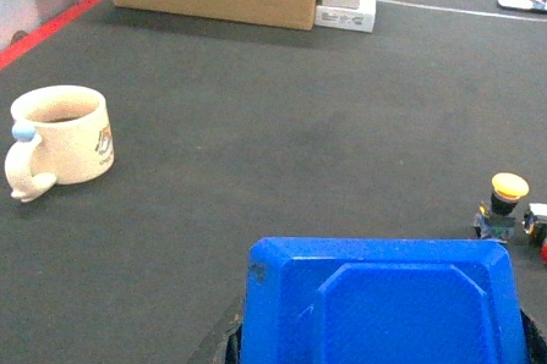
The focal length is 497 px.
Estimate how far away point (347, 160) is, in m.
0.70
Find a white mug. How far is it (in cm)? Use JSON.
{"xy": [61, 137], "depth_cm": 53.8}
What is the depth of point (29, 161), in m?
0.51
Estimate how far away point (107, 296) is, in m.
0.46
